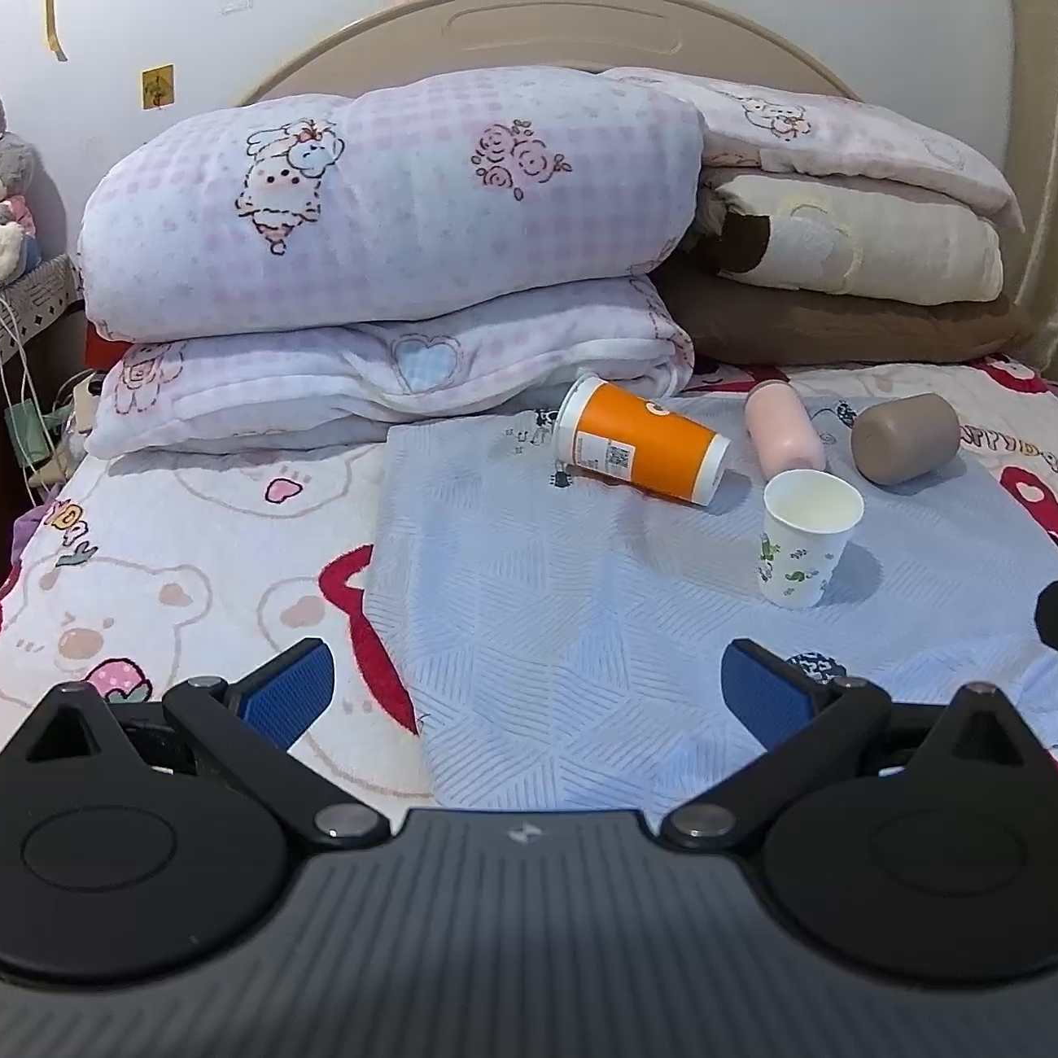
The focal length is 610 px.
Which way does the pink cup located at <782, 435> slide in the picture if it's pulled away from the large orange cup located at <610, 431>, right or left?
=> Right
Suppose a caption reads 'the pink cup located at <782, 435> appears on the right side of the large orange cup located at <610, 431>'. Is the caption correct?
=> Yes
